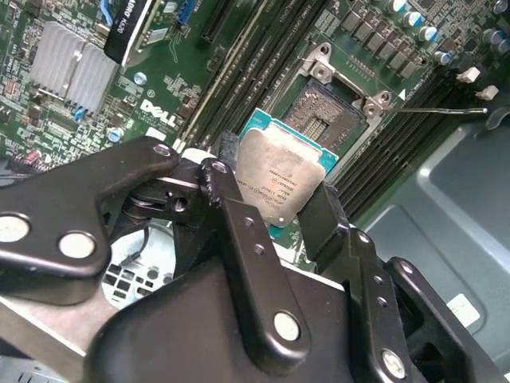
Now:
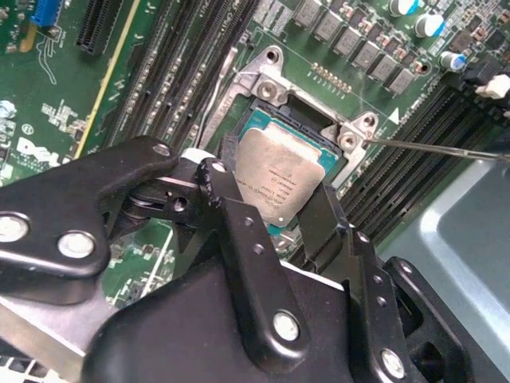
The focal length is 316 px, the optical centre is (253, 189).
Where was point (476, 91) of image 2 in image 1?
[457, 77]
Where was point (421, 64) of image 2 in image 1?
[422, 59]
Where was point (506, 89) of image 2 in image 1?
[475, 76]
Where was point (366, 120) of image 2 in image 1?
[382, 96]
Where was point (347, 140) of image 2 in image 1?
[369, 109]
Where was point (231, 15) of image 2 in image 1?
[300, 21]
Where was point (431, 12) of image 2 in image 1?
[429, 25]
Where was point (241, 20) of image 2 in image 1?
[308, 25]
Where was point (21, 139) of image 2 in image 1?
[144, 100]
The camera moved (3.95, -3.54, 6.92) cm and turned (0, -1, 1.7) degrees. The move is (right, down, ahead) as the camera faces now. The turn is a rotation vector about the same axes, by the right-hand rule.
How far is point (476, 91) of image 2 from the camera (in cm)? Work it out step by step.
In image 1: (457, 77)
Lens distortion: small
Corrected for the turn = (457, 77) rotated by (0, 1, -1.7) degrees = (461, 70)
Disparity in y = 70 - 91 = -21 px
Pixels from centre = 70 - 189 = -119 px
Depth = (focal length · move down - pixels from centre · move ahead) / disparity = (316 · (-3.54) - (-119) · 6.92) / (-21) = (-1118.64 - (-823.48)) / (-21) = -295.16 / (-21) = 14.1 cm
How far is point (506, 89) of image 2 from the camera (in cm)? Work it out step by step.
In image 1: (475, 76)
Lens distortion: small
Corrected for the turn = (475, 76) rotated by (0, 1, -1.7) degrees = (480, 68)
Disparity in x = 480 - 506 = -26 px
Pixels from centre = 480 - 253 = 227 px
Depth = (focal length · move right - pixels from centre · move ahead) / disparity = (316 · 3.95 - 227 · 6.92) / (-26) = (1248.2 - 1570.84) / (-26) = -322.64 / (-26) = 12.4 cm
